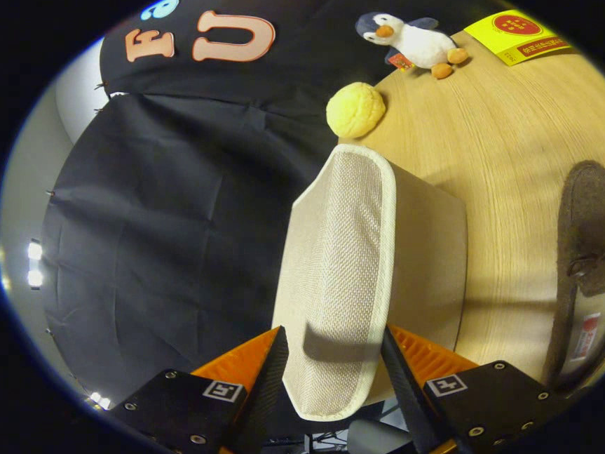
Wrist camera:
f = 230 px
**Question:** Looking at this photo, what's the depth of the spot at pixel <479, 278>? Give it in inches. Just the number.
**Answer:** 9.4

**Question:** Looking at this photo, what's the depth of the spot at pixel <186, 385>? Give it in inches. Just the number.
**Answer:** 2.4

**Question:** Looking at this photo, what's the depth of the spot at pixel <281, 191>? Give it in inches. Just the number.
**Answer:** 43.1

